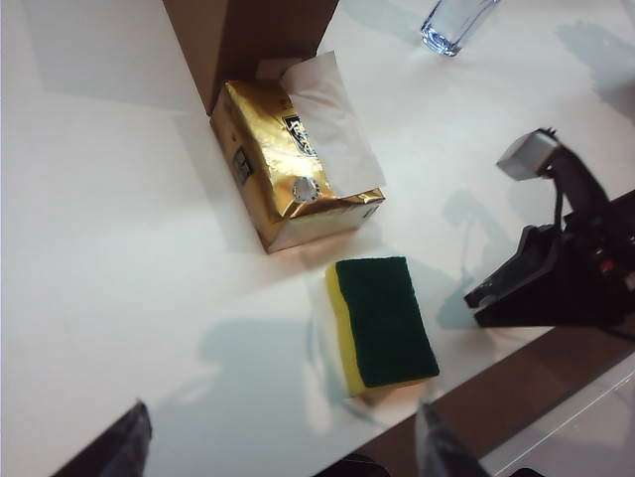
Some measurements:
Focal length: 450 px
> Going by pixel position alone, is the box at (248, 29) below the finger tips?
No.
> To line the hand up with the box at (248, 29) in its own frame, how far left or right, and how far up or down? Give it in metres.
Move the gripper 0.05 metres left and 0.05 metres up.
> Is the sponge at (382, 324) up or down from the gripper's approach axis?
It's down.
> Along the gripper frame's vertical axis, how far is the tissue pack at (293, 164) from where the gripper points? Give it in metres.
Move the gripper 0.04 metres down.
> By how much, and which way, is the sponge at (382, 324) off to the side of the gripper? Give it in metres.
Something like 0.05 metres right.
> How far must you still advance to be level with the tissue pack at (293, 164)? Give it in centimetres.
Looks like 27 centimetres.
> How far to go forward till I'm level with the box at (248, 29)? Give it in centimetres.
31 centimetres.
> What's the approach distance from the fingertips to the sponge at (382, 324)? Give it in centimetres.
22 centimetres from the fingertips.
